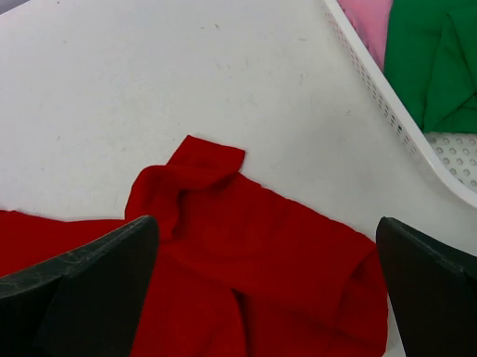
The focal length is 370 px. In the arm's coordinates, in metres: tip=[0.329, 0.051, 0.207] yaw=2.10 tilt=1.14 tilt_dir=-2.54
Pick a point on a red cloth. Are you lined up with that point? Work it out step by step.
Red cloth: at (265, 304)
Where the gripper would land if lowered straight down: (297, 248)
Offset right in the image ~ -0.029 m
Offset up in the image ~ -0.050 m
Image right, in the arm's axes = (cos(yaw), sin(yaw)) = (cos(2.10), sin(2.10)) = (-0.505, 0.863)
Image up, in the arm's axes = (-sin(yaw), cos(yaw)) = (-0.863, -0.505)
Move = offset right * image right + offset up * image up = -0.029 * (-0.505, 0.863) + (-0.050) * (-0.863, -0.505) = (0.058, 0.000) m
Target = tip + move = (0.329, 0.051) + (0.058, 0.000) = (0.387, 0.051) m
Length of the move = sqrt(0.058**2 + 0.000**2) = 0.058 m
Lined up (within 0.02 m)? 0.058 >= 0.02, so no
